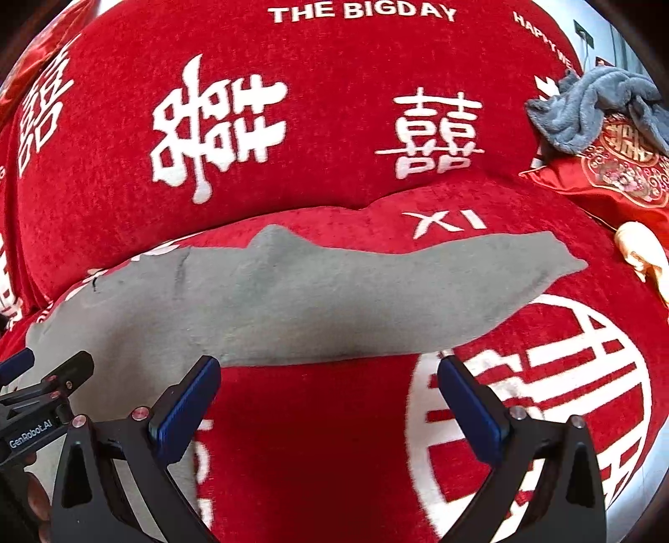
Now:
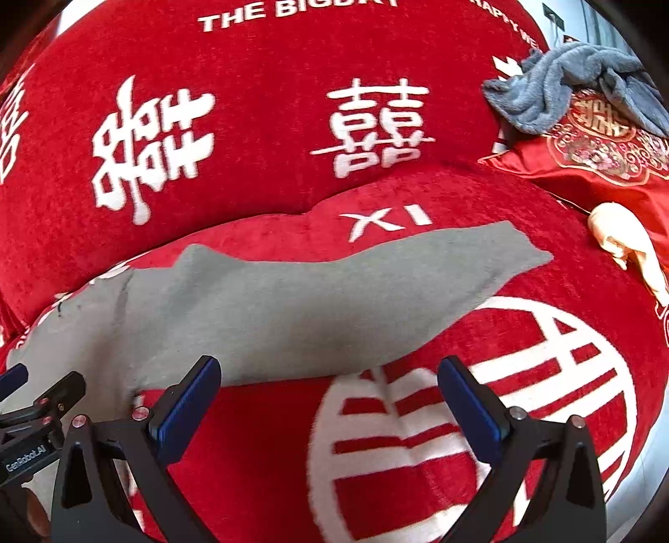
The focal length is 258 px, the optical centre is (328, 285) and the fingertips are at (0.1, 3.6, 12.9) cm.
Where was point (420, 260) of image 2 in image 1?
[482, 259]
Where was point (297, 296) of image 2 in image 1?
[375, 283]
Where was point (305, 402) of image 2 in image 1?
[388, 377]
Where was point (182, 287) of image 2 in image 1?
[262, 265]
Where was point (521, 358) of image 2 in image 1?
[565, 345]
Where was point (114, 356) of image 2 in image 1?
[172, 333]
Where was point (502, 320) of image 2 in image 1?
[549, 314]
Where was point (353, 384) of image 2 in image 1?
[436, 361]
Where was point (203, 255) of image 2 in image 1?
[282, 236]
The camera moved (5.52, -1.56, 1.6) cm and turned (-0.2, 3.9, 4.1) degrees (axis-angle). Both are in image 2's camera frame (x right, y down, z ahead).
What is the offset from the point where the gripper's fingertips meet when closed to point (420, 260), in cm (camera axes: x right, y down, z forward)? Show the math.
Same point in image 1: (482, 259)
Lens distortion: too large to triangulate
Estimated depth ≈ 22.3 cm
Right of the camera ≈ 8.5 cm
Down from the camera ≈ -2.3 cm
From the fingertips = (right, down, depth) − fingertips = (8.5, -2.3, 22.3) − (0.1, 3.6, 12.9) = (8.4, -5.9, 9.4) cm
Between the fingers? no
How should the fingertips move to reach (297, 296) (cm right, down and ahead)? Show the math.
Same point in image 1: (375, 283)
Lens distortion: small
Without the rotation = (375, 283) rotated by (0.2, -3.9, -4.1) degrees = (357, 279)
Disparity in x = 357 − 297 = 60 px
Pixels from centre = 357 − 328 = 29 px
Depth = (focal length × move right − pixels from centre × move ahead) ÷ disparity = (258 × 5.52 − 29 × 1.6) ÷ 60 = (1424.16 − 46.4) ÷ 60 = 1377.76 ÷ 60 = 23.0 cm
Right of the camera = (x − centre x) × depth ÷ focal length = (297 − 328) × 23.0 ÷ 258 = -2.8 cm
Down from the camera = (y − centre y) × depth ÷ focal length = (296 − 285) × 23.0 ÷ 258 = 1.0 cm
From the fingertips = (right, down, depth) − fingertips = (-2.8, 1.0, 23.0) − (0.1, 3.6, 12.9) = (-2.9, -2.6, 10.1) cm
Between the fingers? no
